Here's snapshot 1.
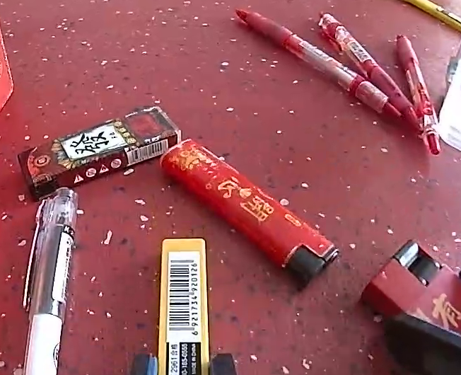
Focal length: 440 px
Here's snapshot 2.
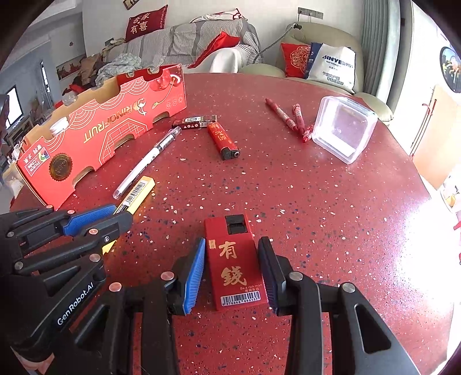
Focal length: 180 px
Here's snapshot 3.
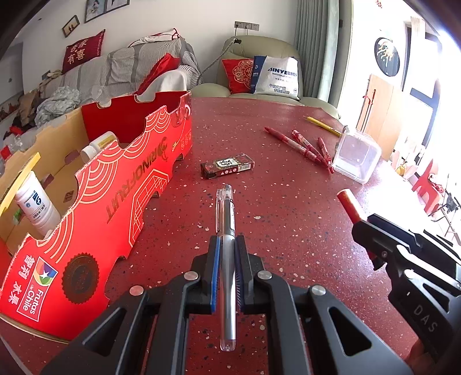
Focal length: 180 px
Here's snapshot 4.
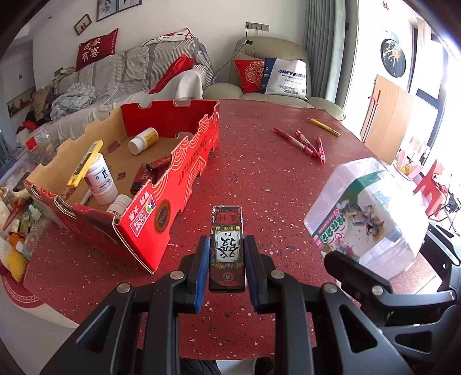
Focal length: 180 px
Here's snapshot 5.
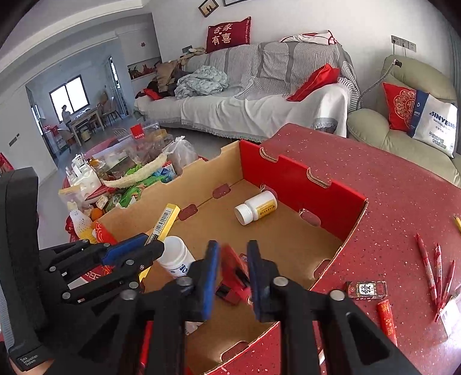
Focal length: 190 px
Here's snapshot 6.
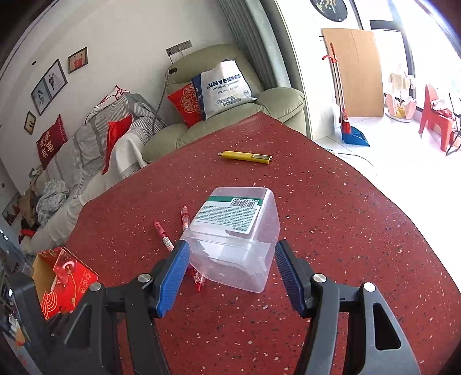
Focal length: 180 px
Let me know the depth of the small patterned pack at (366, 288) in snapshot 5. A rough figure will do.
It's 16 cm away.
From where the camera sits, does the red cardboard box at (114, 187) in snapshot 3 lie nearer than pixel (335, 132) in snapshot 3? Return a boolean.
true
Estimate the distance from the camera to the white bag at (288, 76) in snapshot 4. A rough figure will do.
96 cm.
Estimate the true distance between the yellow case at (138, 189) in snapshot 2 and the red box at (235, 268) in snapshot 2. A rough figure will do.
approx 12 cm
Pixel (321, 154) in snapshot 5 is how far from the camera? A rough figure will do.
Estimated at 43 cm.
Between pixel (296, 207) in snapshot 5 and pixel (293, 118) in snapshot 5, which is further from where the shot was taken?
Pixel (293, 118) in snapshot 5, by depth.
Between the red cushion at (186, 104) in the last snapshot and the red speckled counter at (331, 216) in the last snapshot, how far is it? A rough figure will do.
Straight line: 126 cm.
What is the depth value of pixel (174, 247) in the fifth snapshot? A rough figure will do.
Maybe 19 cm.
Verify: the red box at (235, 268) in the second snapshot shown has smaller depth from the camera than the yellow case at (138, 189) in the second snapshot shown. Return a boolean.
true
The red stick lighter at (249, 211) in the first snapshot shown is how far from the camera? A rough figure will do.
Looks like 16 cm.
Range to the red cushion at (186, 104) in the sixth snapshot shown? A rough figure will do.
I'd estimate 114 cm.
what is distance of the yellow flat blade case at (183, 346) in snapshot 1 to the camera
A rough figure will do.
12 cm, roughly.
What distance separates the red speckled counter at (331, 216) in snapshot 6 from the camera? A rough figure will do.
About 19 cm from the camera.
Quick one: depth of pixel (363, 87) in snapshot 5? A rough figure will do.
It's roughly 120 cm from the lens.
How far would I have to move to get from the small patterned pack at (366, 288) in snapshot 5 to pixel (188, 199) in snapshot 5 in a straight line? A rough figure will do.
Approximately 31 cm.
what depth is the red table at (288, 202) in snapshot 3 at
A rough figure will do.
Approximately 19 cm.
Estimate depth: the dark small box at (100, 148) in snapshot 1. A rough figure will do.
Somewhere near 17 cm.
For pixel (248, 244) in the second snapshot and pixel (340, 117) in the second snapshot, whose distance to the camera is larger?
Farther: pixel (340, 117) in the second snapshot
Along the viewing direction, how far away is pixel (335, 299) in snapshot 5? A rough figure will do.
I'd estimate 6 cm.
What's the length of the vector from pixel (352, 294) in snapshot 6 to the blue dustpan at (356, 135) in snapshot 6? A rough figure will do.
Best guess: 144 cm.
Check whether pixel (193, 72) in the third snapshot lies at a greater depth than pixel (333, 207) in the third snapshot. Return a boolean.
true
